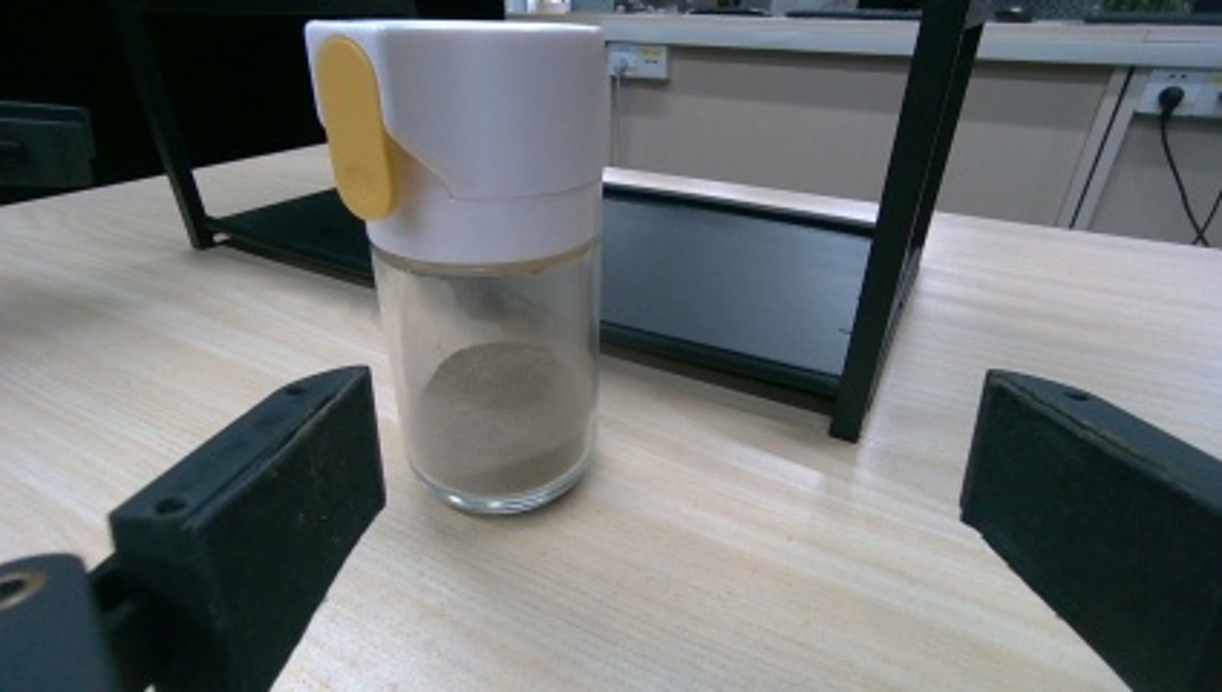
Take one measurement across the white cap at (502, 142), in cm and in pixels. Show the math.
Physical span ≈ 6.6 cm
Edge pixels: (332, 142), (603, 142)
Span in pixels = 603 − 332 = 271 px
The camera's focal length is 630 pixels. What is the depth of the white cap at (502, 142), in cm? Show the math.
Depth = focal length × physical span / span in pixels = 630 × 6.6 / 271 = 15.3 cm
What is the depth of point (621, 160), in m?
1.740
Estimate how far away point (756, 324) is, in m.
0.297
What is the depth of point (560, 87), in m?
0.145
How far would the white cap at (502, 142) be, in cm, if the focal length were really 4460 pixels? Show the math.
Depth = focal length × physical span / span in pixels = 4460 × 6.6 / 271 = 108.6 cm
